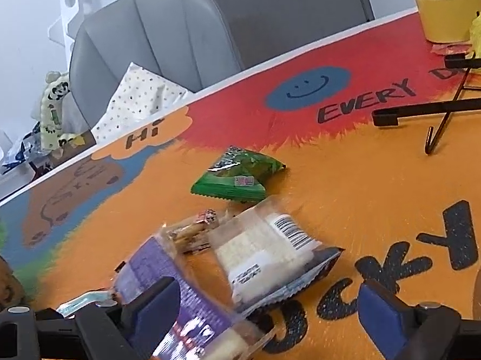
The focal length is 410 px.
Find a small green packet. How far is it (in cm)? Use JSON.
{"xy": [241, 172], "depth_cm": 29.0}
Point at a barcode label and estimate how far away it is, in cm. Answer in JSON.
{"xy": [283, 223], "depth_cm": 22.7}
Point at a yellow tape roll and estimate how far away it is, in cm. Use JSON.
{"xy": [448, 8], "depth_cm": 36.1}
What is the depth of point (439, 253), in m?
0.205
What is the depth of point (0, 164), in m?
1.840
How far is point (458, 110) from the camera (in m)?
0.287
